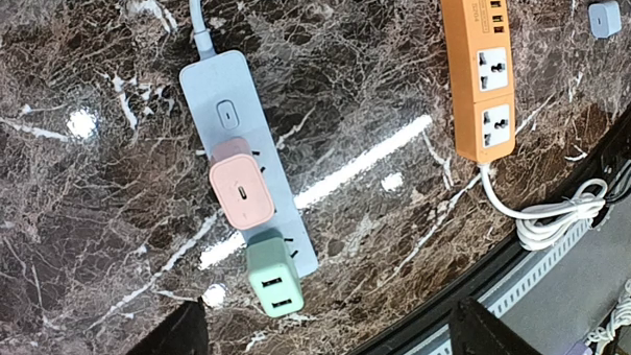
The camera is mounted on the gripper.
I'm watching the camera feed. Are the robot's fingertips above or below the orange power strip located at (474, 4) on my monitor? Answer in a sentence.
In the 2D image, the robot's fingertips are below the orange power strip located at (474, 4).
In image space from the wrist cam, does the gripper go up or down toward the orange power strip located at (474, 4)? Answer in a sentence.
It has to go up to point at the orange power strip located at (474, 4).
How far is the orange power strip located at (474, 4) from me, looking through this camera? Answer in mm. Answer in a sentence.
I'd say 255 mm.
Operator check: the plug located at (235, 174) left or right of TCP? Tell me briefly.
Looks like left.
